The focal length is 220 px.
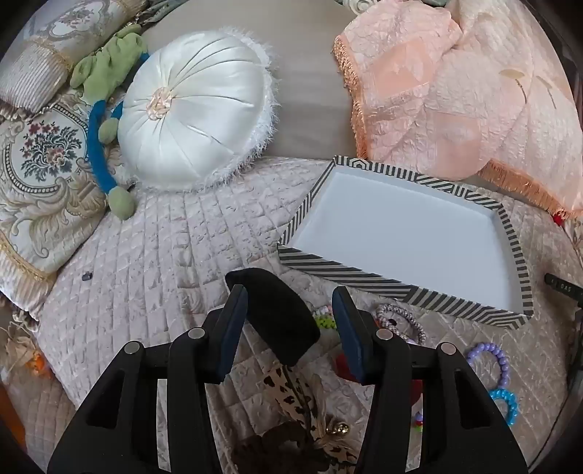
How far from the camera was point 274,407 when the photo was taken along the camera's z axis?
153mm

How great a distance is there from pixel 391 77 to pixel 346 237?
306 mm

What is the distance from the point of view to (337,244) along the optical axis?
0.276 m

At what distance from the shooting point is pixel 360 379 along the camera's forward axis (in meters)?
0.066

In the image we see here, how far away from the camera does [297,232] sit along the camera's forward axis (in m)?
0.281

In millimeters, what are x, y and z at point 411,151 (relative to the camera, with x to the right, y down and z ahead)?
(245, -175, 375)

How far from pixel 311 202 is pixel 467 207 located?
0.936 feet

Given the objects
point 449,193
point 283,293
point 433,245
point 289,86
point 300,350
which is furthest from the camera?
point 289,86

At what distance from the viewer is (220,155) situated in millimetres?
358

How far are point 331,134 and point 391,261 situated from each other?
0.322m

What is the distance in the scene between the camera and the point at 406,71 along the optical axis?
10.95 inches

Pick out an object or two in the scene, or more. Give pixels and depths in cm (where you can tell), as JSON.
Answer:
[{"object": "quilted bedspread", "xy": [164, 255], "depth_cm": 28.9}, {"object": "striped tray", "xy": [346, 272], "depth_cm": 21.7}, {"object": "leopard-print band", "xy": [288, 394]}, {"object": "round white satin cushion", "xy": [193, 109], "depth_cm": 32.2}]

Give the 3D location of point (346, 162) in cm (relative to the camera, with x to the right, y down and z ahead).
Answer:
(10.1, -13.5, 37.1)

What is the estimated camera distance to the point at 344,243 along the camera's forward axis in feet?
0.908

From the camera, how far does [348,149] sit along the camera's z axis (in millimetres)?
452

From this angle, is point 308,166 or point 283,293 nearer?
point 283,293

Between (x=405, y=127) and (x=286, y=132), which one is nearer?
(x=405, y=127)

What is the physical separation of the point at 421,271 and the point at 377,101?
29.5cm
